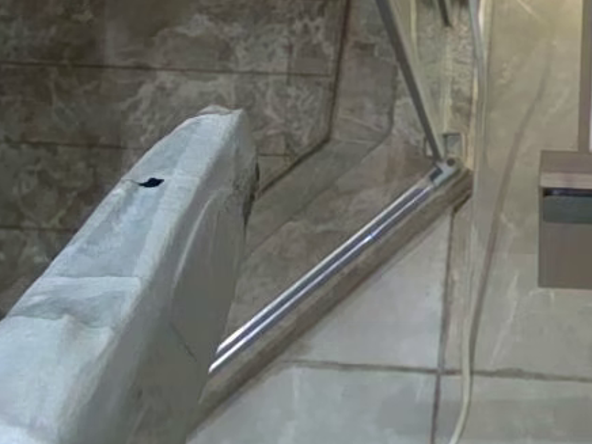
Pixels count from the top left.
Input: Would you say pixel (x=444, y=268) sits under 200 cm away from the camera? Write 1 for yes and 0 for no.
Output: 1
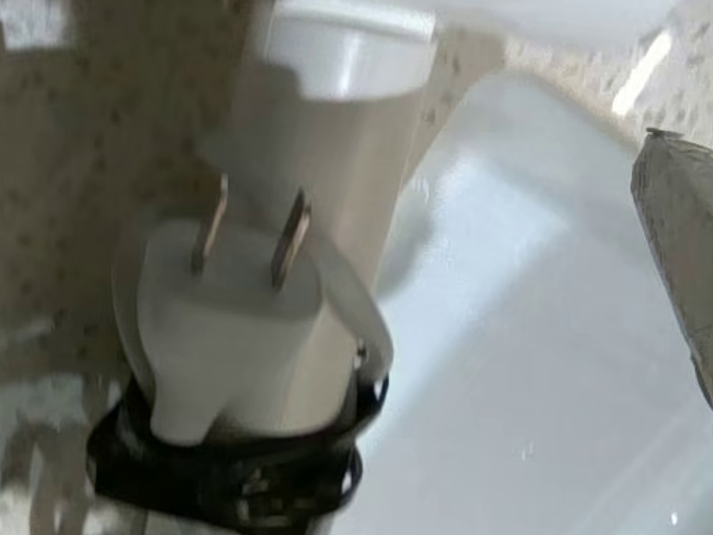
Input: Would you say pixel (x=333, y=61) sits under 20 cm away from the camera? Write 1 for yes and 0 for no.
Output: 1
